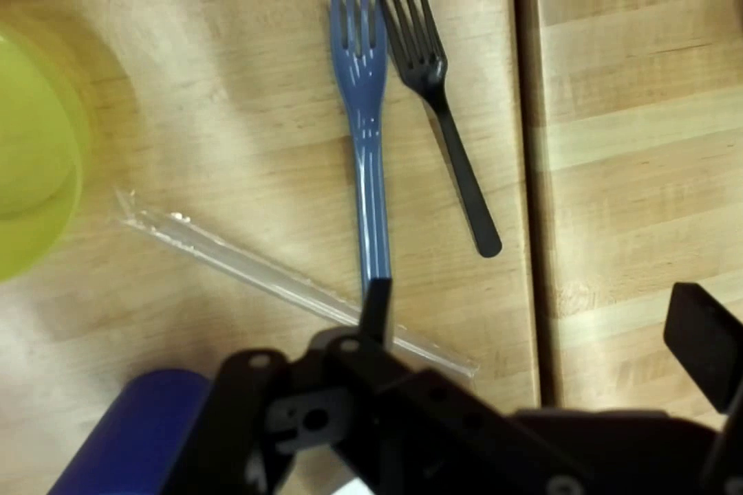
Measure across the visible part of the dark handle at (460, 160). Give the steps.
Real size: about 9.8 cm
Endpoints: (440, 98), (493, 256)
Size in pixels = sqrt((493 - 440)^2 + (256 - 98)^2) = 167 px
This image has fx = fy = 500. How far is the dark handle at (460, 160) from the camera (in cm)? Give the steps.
Depth = focal length * real size / size in pixels = 500 * 9.8 / 167 = 29.3 cm
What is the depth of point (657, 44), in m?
0.281
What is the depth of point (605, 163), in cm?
30.2
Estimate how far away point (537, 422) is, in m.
0.094
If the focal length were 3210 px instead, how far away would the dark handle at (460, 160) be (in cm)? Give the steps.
Depth = focal length * real size / size in pixels = 3210 * 9.8 / 167 = 188.4 cm
